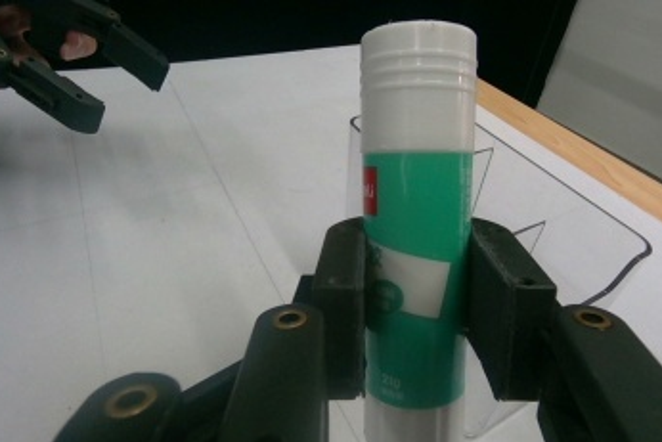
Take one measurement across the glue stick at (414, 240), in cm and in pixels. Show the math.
Physical size ≈ 2.1 cm
Edges: (370, 240), (467, 240)
Size in the image = 467 - 370 = 97 px
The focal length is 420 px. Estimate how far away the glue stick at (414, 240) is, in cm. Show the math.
Distance from the camera = focal length × physical size / size in the image = 420 × 2.1 / 97 = 9.1 cm
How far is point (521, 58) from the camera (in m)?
1.259
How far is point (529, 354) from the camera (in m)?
0.075
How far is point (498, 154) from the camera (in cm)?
20.5
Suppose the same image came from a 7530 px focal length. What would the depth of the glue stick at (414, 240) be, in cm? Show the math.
Distance from the camera = focal length × physical size / size in the image = 7530 × 2.1 / 97 = 163.0 cm
